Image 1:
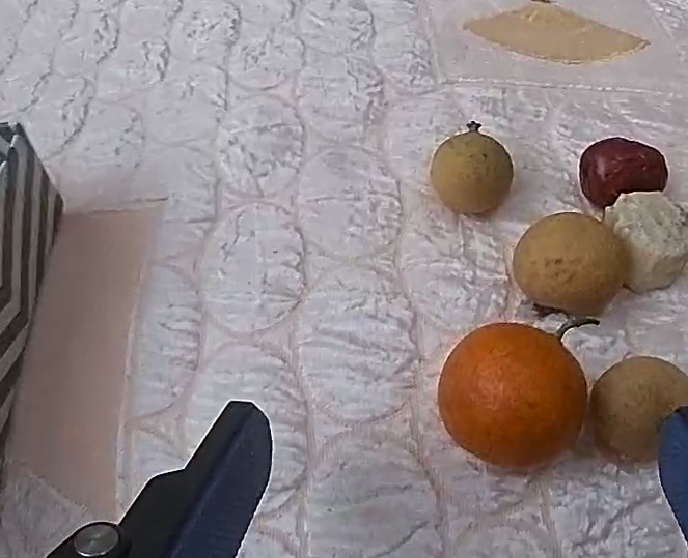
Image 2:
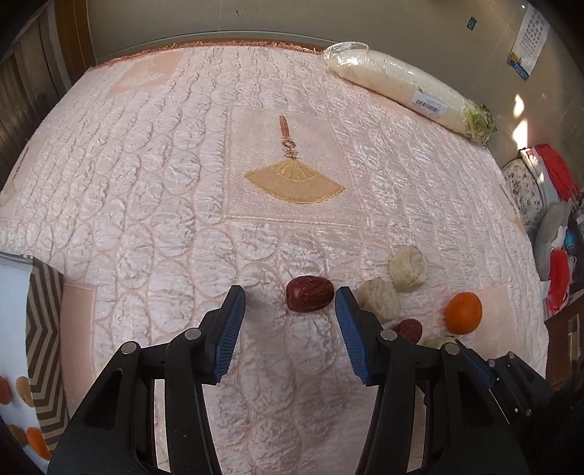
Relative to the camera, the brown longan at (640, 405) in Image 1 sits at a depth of 4.9in.
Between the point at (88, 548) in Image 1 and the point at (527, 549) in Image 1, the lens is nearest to the point at (88, 548) in Image 1.
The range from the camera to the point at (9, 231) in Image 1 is 6.3in.
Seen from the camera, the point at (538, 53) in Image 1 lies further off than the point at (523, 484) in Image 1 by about 3.5in.
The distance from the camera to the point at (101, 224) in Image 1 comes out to 7.4in.
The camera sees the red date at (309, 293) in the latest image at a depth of 4.7in.
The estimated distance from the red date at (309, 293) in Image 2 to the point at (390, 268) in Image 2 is 2.6in.
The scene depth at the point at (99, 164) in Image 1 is 7.9in.
